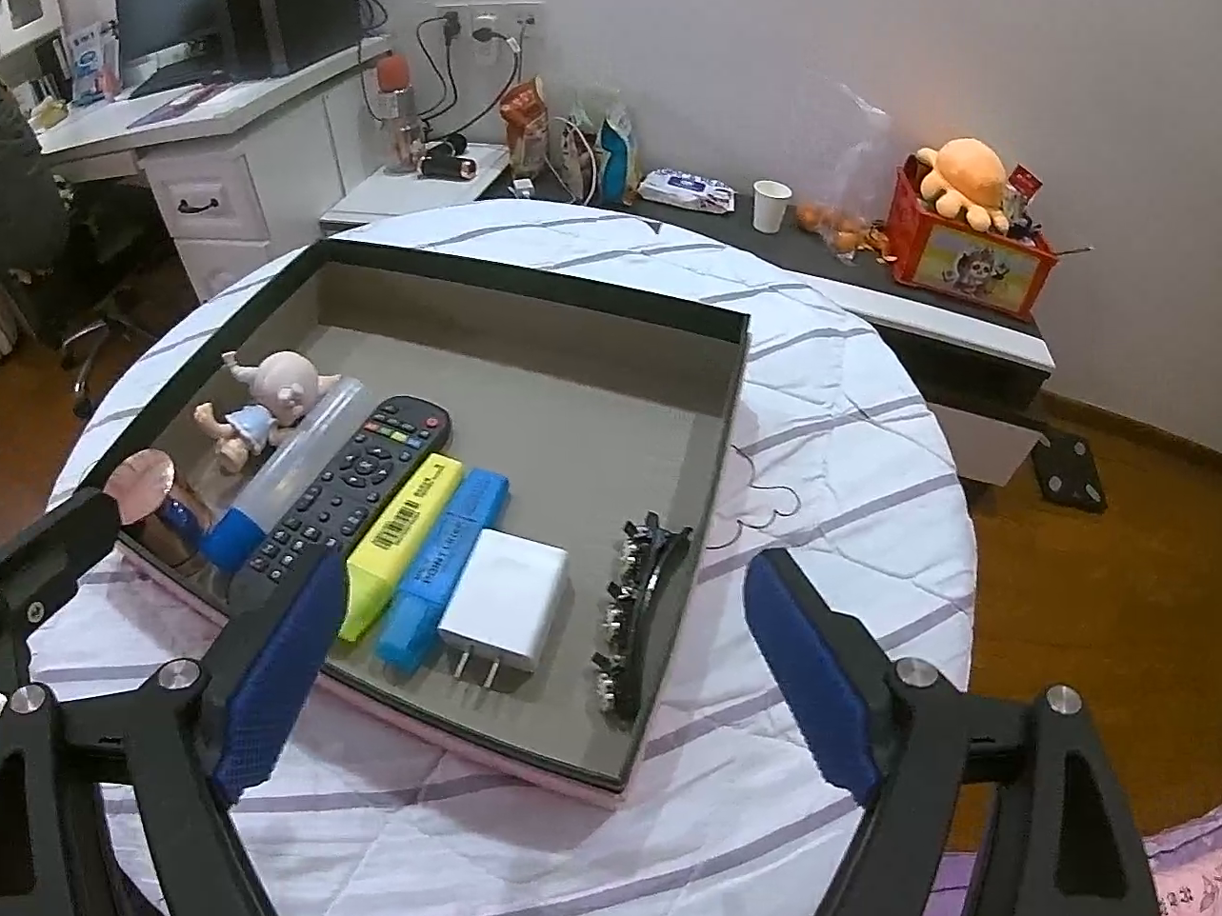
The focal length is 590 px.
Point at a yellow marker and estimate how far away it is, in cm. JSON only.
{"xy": [375, 567], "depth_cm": 24.3}
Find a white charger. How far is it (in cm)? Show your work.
Position in the image: (513, 580)
Opposite edges: (453, 592), (551, 627)
Span in pixels = √((551 - 453)² + (627 - 592)²) = 104 px
Real span ≈ 4.2 cm
Depth = focal length × real span / span in pixels = 590 × 4.2 / 104 = 23.8 cm
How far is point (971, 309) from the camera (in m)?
0.893
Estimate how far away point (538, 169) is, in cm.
121.6
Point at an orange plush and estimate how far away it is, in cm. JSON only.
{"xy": [963, 180], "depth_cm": 79.5}
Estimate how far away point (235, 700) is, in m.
0.065
